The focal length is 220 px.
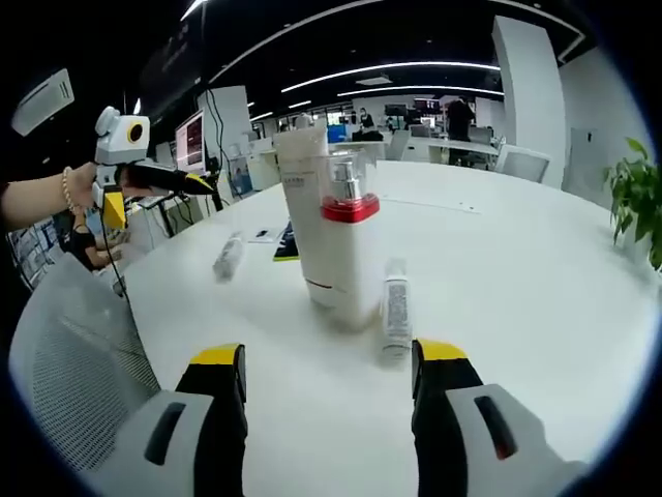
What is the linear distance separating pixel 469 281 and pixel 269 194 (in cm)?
68.1

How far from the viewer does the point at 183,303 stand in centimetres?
28.0

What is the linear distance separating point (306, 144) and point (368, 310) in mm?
159

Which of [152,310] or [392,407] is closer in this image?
[392,407]

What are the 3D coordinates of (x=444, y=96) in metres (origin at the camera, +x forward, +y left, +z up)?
(3.979, -2.961, 3.878)

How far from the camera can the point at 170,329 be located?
231 millimetres

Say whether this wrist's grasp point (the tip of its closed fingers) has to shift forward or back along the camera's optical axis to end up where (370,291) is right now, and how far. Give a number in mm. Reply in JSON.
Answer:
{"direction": "forward", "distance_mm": 63}

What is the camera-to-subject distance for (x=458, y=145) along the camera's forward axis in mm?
2056

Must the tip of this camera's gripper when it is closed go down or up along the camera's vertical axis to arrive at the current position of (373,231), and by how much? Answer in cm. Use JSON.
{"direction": "up", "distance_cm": 6.9}

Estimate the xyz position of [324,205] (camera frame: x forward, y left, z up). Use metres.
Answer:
(0.166, 0.003, 0.033)

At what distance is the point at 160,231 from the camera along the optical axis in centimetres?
146.2

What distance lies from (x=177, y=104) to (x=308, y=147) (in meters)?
0.735

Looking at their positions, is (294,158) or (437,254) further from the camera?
(437,254)

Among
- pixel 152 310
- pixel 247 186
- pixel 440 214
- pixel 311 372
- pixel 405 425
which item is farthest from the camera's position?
pixel 247 186

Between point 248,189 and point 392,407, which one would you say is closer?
point 392,407

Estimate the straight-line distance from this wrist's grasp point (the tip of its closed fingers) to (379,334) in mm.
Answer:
90

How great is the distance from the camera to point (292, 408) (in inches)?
5.72

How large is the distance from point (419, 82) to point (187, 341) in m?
6.246

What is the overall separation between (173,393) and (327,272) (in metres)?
0.173

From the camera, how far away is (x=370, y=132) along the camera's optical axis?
2400 mm

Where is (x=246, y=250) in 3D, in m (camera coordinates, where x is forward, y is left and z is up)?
(0.401, 0.156, -0.002)

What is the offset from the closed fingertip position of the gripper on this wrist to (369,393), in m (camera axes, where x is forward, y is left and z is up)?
(0.022, -0.023, -0.064)

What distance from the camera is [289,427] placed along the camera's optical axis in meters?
0.130

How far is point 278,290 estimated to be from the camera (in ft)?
0.939

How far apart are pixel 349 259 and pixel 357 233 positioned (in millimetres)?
23

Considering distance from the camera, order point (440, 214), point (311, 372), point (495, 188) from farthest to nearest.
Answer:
point (495, 188) → point (440, 214) → point (311, 372)

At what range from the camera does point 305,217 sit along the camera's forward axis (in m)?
0.198
